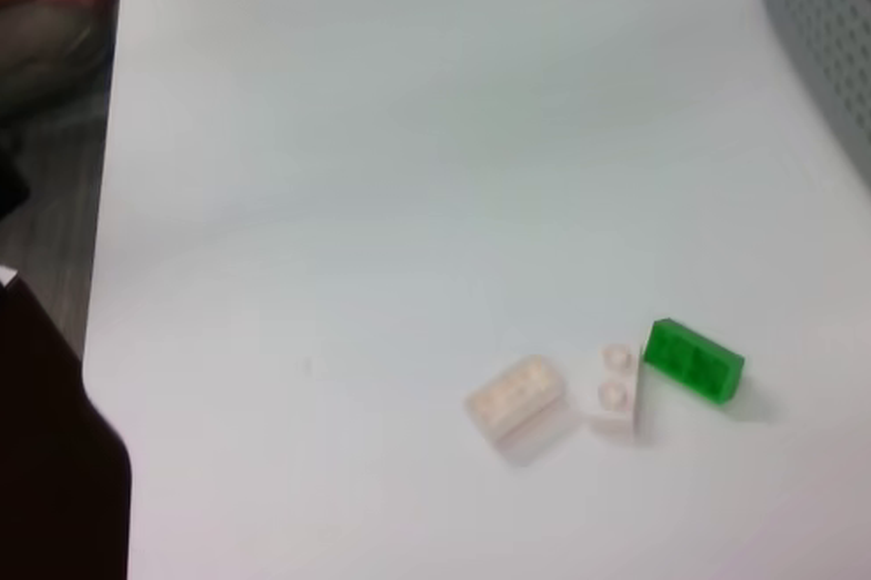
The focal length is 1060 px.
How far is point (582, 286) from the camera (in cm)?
41.0
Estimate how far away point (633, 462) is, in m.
0.35
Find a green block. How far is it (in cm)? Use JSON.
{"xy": [684, 355], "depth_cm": 36.8}
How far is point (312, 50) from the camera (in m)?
0.57
